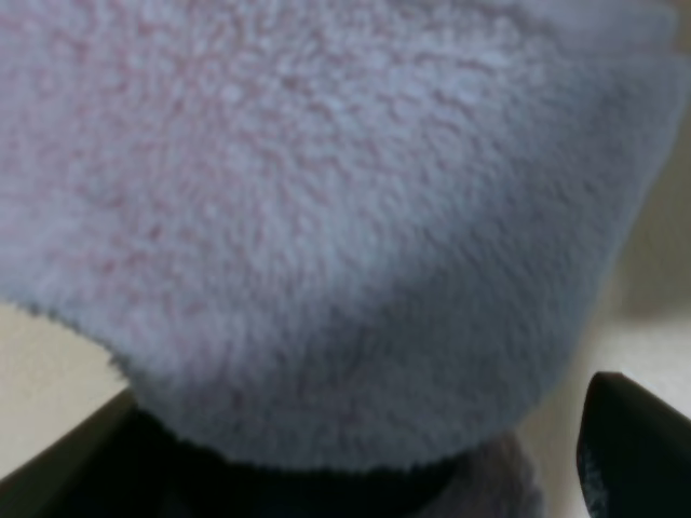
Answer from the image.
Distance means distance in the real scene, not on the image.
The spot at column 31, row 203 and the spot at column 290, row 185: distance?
2.4 centimetres
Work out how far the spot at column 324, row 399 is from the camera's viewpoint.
7.2 centimetres
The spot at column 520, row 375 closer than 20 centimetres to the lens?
yes
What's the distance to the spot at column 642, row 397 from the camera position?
9.4 centimetres
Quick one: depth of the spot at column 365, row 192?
6.2 centimetres
